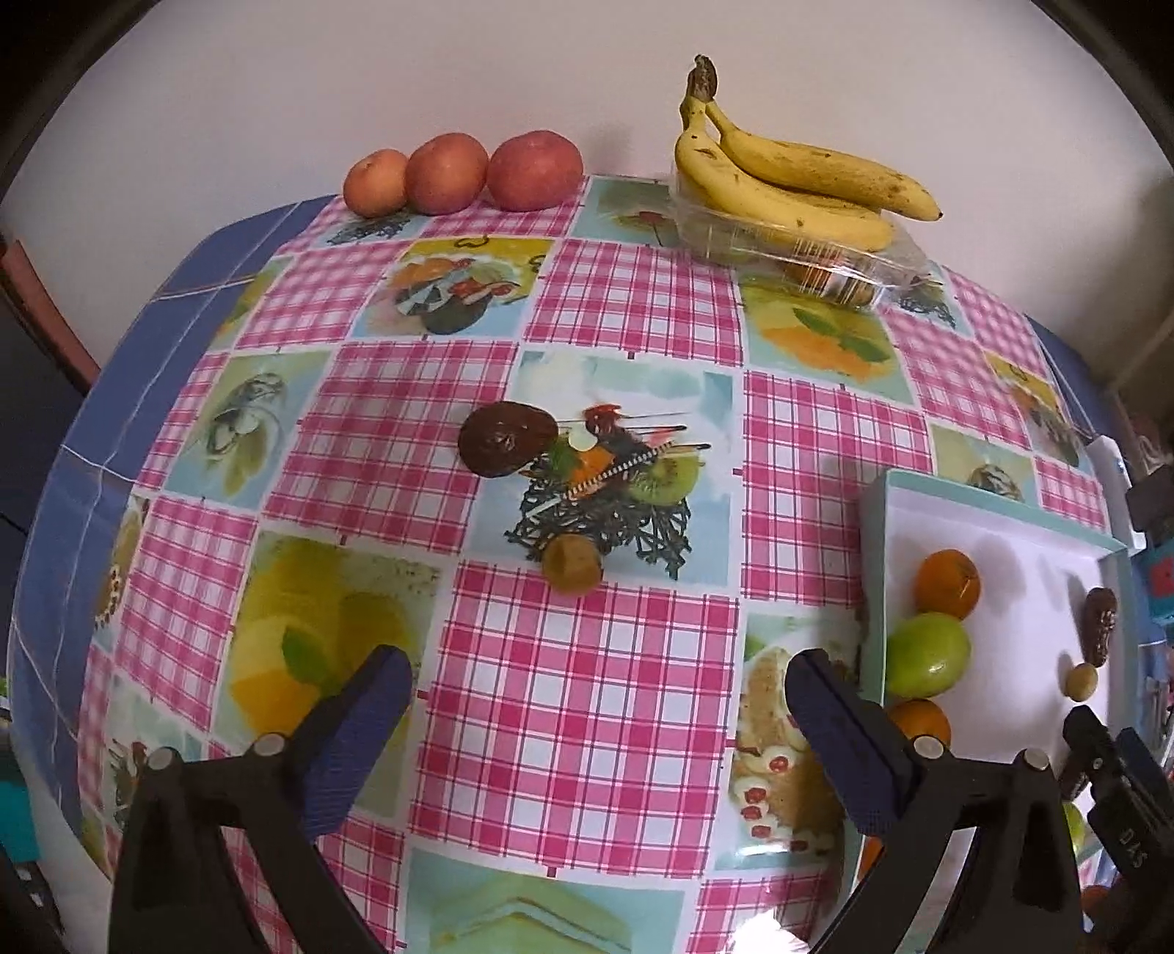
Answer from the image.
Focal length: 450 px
To crop away whatever lies beyond the green fruit near <927, 657>, on the side opposite the dark brown wrinkled fruit near <503, 435>, which edge of the image would you trim, right or left? Answer: right
Going from the bottom of the image toward the top, which do you get to later: the green fruit near <927, 657> or the dark brown wrinkled fruit near <503, 435>? Answer: the dark brown wrinkled fruit
With y measured downward from the top of the image, whose center has the higher y number, the green fruit near <927, 657> or the dark brown wrinkled fruit near <503, 435>? Answer: the green fruit
